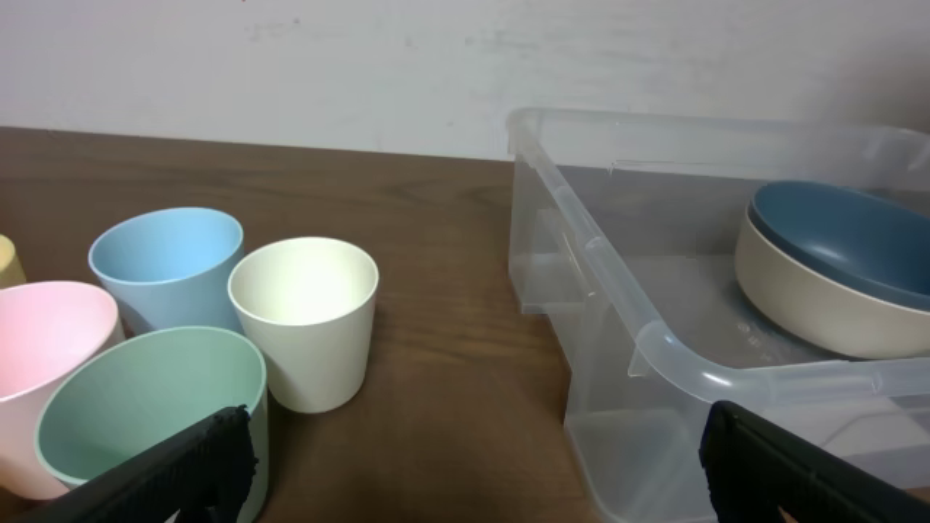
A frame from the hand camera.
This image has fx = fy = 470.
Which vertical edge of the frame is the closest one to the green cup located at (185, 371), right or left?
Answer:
left
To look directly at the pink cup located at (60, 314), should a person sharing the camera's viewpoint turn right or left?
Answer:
left
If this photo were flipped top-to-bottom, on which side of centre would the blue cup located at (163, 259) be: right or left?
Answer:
left
